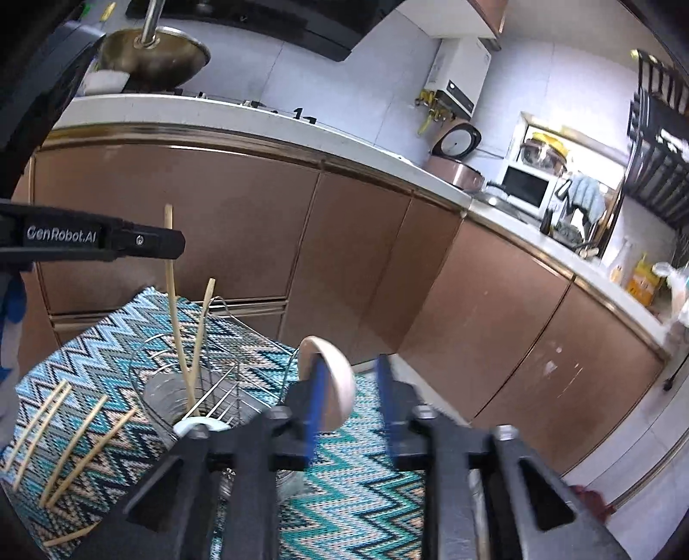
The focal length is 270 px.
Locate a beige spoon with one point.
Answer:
[331,384]

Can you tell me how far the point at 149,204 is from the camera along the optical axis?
1.053 ft

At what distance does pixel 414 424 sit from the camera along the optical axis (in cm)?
8.3

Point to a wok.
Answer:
(154, 54)

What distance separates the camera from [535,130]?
1.06 m

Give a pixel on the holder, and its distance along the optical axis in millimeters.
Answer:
[189, 388], 178 millimeters

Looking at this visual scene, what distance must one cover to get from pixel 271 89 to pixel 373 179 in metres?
0.63

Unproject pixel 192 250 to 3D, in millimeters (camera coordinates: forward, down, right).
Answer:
(415, -77, -286)

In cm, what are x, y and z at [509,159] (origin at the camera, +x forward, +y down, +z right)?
(114.4, -74.5, 87.9)

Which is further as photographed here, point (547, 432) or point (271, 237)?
point (547, 432)

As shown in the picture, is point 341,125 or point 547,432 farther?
point 341,125

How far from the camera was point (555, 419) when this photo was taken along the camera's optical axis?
60.7 centimetres

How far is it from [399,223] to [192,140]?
0.55 m

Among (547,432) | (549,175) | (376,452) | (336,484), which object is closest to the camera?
(336,484)

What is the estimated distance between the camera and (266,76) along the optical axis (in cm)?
69.5

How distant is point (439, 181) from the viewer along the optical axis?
683 mm

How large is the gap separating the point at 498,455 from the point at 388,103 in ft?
4.50

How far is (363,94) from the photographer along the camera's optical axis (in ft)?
3.08

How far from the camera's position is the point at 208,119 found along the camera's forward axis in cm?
30.0

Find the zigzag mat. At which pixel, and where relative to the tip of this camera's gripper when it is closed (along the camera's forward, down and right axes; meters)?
(357, 496), offset (0.098, 0.184, 0.006)

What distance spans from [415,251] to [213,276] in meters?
0.59
